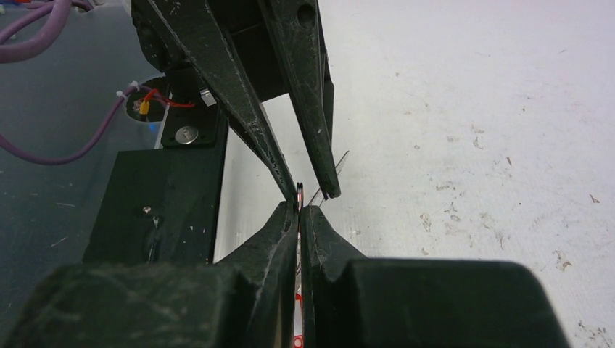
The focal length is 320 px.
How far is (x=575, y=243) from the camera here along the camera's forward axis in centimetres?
32.0

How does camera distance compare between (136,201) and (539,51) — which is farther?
(539,51)

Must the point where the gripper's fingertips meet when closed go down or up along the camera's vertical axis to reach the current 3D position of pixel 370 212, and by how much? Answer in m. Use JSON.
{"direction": "down", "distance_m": 0.025}

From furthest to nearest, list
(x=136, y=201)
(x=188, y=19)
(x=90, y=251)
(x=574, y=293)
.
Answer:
(x=136, y=201)
(x=90, y=251)
(x=574, y=293)
(x=188, y=19)

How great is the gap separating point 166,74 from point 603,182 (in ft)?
1.749

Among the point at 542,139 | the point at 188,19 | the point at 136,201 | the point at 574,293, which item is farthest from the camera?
the point at 542,139

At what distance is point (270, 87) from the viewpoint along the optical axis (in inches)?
5.45

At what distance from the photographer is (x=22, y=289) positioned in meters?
0.310

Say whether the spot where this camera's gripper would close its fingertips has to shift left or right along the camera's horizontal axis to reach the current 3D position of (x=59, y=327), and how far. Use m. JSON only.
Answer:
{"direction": "left", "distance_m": 0.021}

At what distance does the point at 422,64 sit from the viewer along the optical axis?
483mm

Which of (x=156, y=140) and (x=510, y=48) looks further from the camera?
(x=510, y=48)

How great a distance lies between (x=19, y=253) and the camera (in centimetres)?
33.1

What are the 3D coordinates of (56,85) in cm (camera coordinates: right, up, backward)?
(-37.9, 13.5, -47.5)

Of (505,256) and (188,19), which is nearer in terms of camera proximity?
(188,19)

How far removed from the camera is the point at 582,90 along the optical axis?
440 millimetres

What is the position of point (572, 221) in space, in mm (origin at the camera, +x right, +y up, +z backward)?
(287, -51, -334)

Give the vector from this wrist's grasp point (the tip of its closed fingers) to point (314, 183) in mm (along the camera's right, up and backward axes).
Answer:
(14, 7, -220)

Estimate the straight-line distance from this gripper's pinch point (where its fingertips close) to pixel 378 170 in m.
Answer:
0.246

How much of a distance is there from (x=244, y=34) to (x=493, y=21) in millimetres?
574

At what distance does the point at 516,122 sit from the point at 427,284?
47.1cm

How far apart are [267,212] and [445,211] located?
19.6 centimetres

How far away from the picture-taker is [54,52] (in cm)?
52.0

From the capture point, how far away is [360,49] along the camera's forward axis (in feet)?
1.658

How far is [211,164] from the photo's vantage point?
1.267 ft

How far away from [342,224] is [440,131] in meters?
0.186

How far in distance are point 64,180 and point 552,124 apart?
2.045 ft

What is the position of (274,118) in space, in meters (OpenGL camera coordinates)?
(-0.042, 0.074, -0.427)
